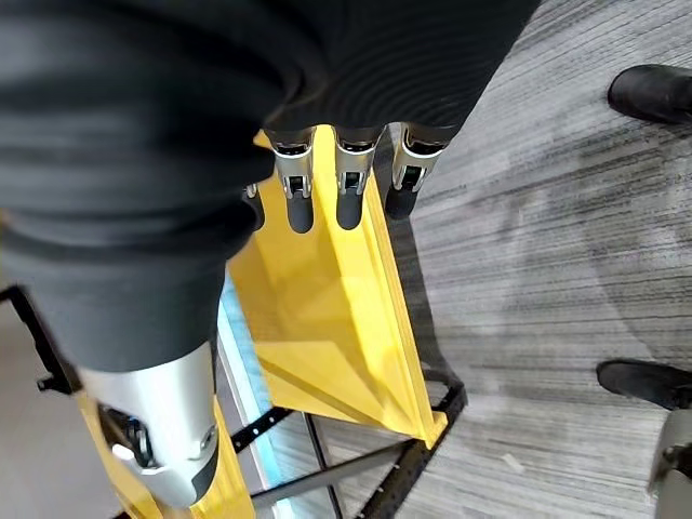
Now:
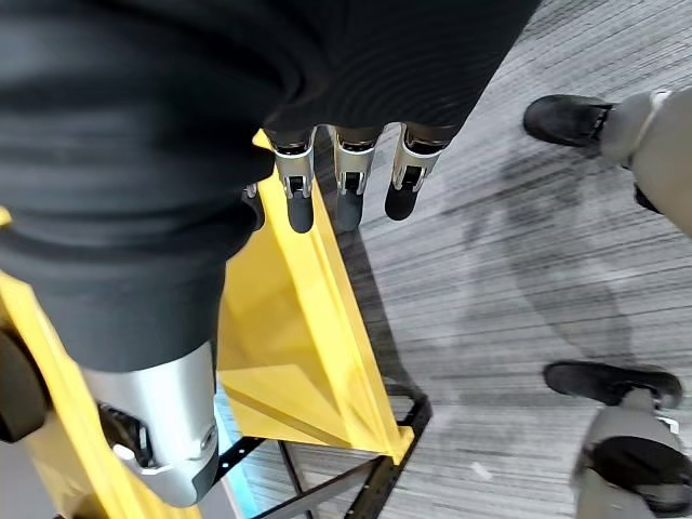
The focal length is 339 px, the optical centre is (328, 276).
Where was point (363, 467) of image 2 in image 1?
[393, 448]
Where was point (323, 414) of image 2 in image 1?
[356, 392]
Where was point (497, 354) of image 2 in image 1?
[547, 347]
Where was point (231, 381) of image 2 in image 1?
[266, 353]
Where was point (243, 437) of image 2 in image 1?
[274, 407]
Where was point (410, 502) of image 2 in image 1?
[434, 485]
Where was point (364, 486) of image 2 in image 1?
[395, 466]
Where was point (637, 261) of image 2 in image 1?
out of view
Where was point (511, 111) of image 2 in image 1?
[595, 82]
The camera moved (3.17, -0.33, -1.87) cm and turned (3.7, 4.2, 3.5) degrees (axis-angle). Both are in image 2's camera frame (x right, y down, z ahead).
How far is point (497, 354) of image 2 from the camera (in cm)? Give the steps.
Same point in image 1: (547, 347)
Lens distortion: small
Corrected for the turn = (547, 347) rotated by (-3.7, -4.2, -3.5) degrees = (520, 354)
Disparity in x = 520 - 497 = 23 px
Pixels from centre = 520 - 328 = 192 px
Depth = (focal length · move right - pixels from centre · move ahead) / disparity = (339 · 3.17 - 192 · (-1.87)) / 23 = (1074.63 - (-359.04)) / 23 = 1433.67 / 23 = 62.3 cm
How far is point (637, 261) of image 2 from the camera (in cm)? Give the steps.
Same point in image 1: out of view, so can't triangulate
Estimated depth ≈ 49.5 cm
